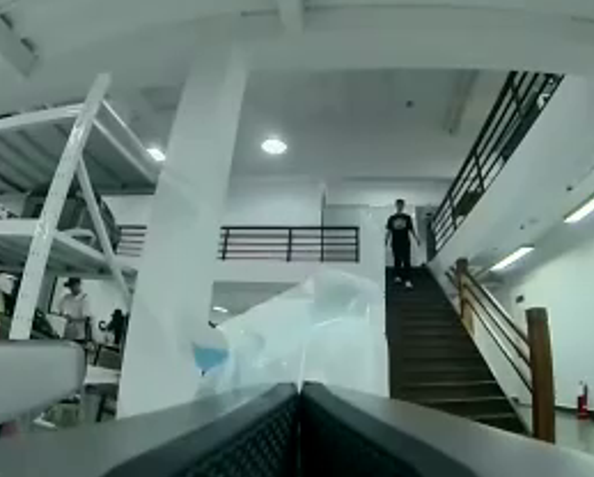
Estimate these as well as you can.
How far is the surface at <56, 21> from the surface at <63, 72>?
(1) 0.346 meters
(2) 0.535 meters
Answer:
(1)
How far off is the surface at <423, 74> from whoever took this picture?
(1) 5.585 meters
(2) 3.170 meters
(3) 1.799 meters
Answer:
(1)
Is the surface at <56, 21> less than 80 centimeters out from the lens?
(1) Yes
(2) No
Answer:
(2)
